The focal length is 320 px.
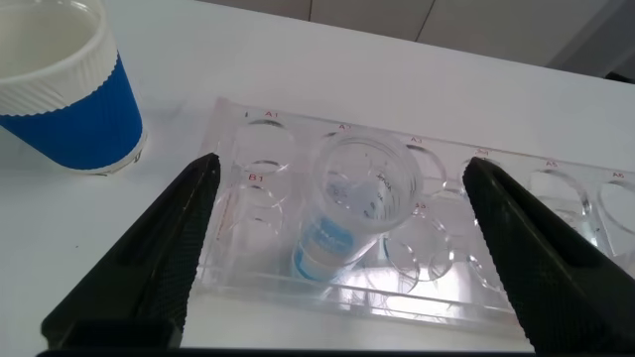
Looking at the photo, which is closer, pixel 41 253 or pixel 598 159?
pixel 41 253

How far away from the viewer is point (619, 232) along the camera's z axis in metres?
0.155

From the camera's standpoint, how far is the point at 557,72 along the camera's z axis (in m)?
0.306

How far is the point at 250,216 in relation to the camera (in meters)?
0.190

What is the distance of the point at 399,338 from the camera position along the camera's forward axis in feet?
0.597

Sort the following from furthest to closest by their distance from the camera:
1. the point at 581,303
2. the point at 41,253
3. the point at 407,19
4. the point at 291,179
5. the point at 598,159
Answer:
the point at 407,19, the point at 598,159, the point at 41,253, the point at 291,179, the point at 581,303

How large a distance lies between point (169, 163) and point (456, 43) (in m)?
1.085

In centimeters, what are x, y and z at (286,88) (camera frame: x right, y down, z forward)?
(-2.1, -7.3, 26.3)

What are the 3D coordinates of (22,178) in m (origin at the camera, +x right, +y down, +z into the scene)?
(-0.184, 0.000, 0.202)

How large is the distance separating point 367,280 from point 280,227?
62mm

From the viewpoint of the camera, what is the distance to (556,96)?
11.47 inches

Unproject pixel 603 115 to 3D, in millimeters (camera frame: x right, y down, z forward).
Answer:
(263, -56, 287)

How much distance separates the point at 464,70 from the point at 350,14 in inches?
37.46

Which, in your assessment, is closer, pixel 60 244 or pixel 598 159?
pixel 60 244

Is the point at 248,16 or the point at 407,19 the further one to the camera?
the point at 407,19

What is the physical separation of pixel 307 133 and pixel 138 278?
0.104m

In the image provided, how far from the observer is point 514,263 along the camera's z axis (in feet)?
0.293

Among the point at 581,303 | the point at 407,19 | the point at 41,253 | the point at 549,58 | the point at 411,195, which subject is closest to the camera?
the point at 581,303

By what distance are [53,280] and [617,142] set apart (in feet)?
1.403

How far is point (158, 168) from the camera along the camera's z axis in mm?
216

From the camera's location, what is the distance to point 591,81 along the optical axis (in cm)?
30.5

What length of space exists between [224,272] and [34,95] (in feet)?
0.408

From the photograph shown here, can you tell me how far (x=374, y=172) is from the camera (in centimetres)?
10.0
